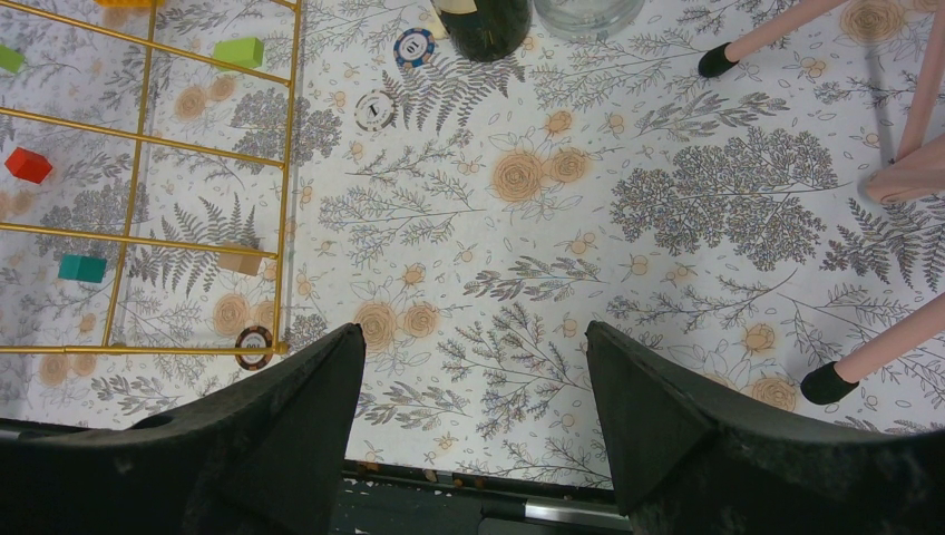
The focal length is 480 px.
Query: Estimate the straight-line distance from the gripper tips to the dark bottle at (487, 25). Report lengths in centimeters. Digits only.
Result: 31.1
Query: Estimate the straight-line distance from the gripper tips to the rack at (109, 350). Report lengths in centimeters. Digits only.
Result: 43.1
